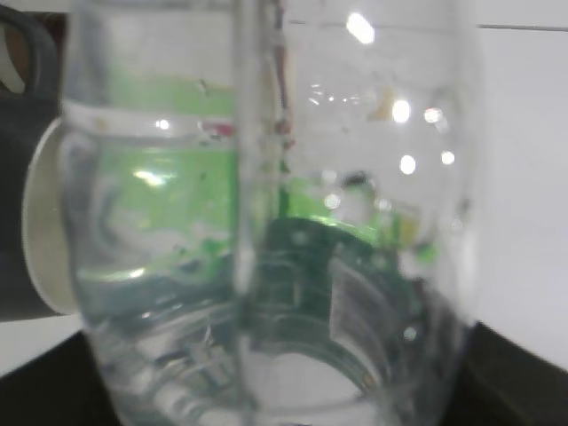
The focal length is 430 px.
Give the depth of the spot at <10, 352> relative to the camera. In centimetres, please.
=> 22.6 centimeters
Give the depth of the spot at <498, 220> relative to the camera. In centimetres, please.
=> 31.1 centimeters
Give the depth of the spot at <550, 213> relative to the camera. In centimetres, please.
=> 29.8 centimeters
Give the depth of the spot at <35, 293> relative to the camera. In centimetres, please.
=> 13.7 centimeters
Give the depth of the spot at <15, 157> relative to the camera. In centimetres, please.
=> 12.6 centimeters
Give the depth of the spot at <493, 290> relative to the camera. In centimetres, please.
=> 30.9 centimeters
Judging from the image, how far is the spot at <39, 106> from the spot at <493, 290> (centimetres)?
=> 29.7 centimeters
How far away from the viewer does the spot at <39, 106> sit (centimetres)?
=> 14.0 centimeters
